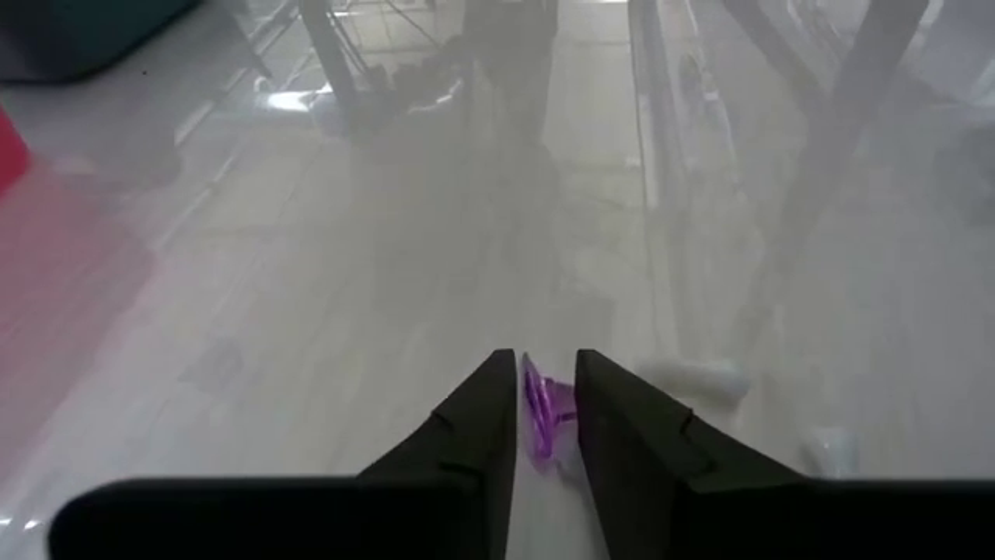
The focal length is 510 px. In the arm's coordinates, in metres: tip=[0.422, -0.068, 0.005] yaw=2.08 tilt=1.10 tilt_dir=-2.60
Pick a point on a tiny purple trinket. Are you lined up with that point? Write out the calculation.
Tiny purple trinket: at (544, 419)
Spot straight below the gripper: (548, 388)
Offset right in the picture ≈ -0.002 m
Offset up in the picture ≈ -0.007 m
Picture right, in the arm's axes = (cos(yaw), sin(yaw)) = (cos(2.08), sin(2.08)) = (-0.487, 0.873)
Picture up, in the arm's axes = (-sin(yaw), cos(yaw)) = (-0.873, -0.487)
Move = offset right × picture right + offset up × picture up = -0.002 × (-0.487, 0.873) + (-0.007) × (-0.873, -0.487) = (0.007, 0.002) m
Target = tip + move = (0.422, -0.068) + (0.007, 0.002) = (0.429, -0.066) m
Distance to move = √(0.007² + 0.002²) = 0.007 m
Lined up (within 0.02 m)? 0.007 < 0.02, so yes
